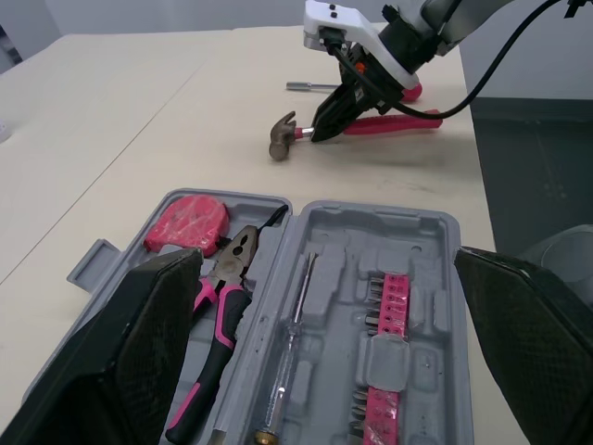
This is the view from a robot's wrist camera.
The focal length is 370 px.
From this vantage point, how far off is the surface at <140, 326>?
62 millimeters.

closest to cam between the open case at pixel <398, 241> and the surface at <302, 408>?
The surface at <302, 408>.

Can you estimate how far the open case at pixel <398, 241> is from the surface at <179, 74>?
449 millimeters.

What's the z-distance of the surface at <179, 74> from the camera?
549 millimeters.

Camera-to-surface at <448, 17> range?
276 millimeters.

